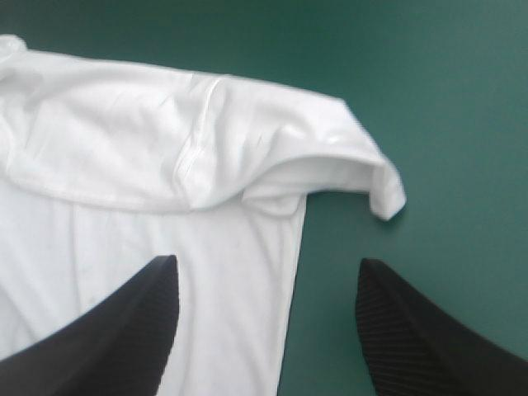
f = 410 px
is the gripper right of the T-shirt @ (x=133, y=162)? Yes
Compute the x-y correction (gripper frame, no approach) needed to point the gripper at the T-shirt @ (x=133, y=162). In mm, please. left by 109; down by 33
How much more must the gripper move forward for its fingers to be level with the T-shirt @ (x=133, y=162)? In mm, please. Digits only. 215
